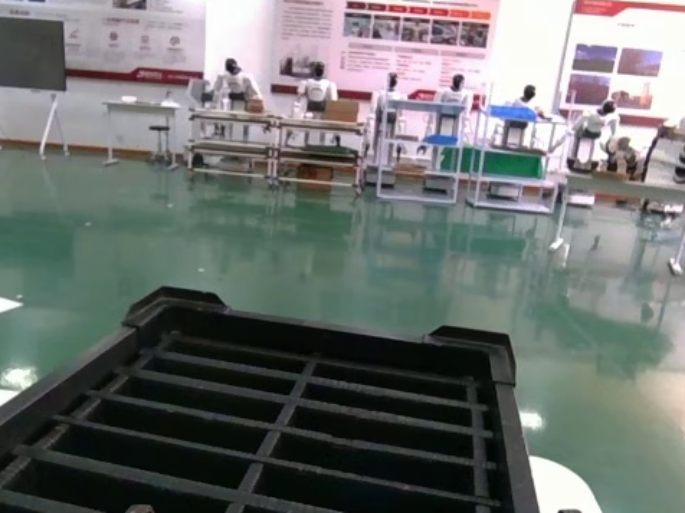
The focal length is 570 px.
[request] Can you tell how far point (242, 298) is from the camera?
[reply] 10.2 feet.
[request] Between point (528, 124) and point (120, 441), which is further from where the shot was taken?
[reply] Point (528, 124).
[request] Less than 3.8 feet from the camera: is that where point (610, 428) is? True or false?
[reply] False.
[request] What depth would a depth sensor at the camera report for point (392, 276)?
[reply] 12.3 feet.
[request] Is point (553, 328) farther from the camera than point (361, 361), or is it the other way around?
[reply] Point (553, 328).
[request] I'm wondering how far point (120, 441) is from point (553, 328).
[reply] 10.1 feet.
